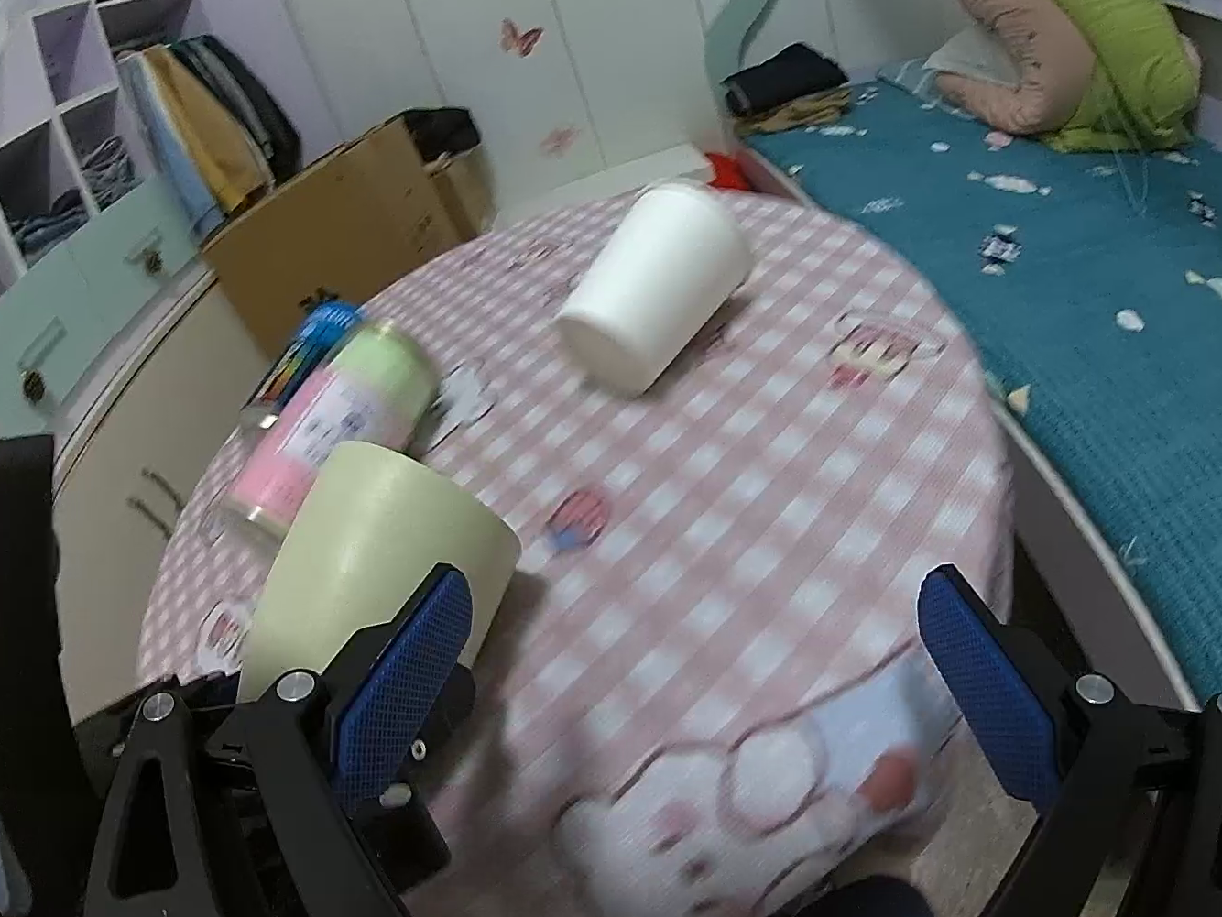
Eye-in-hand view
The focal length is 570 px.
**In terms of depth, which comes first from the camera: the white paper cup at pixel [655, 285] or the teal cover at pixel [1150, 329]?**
I'd say the white paper cup.

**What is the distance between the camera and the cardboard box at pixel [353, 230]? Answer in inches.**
That's 35.6 in.

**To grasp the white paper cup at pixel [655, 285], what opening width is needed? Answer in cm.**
6.2 cm or so.

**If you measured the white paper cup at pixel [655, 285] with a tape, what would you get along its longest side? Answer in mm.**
Probably 105 mm.

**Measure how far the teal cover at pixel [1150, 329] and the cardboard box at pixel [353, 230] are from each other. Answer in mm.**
Approximately 1320 mm.

